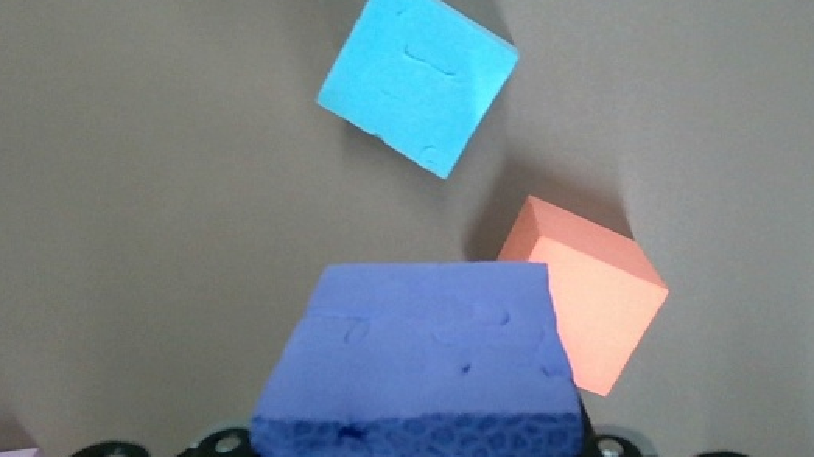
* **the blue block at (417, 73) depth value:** 236 mm
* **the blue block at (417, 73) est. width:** 60 mm
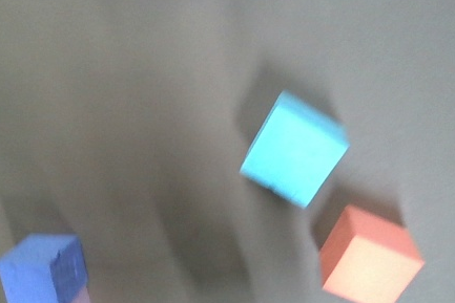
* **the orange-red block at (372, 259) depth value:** 335 mm
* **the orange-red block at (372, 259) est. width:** 80 mm
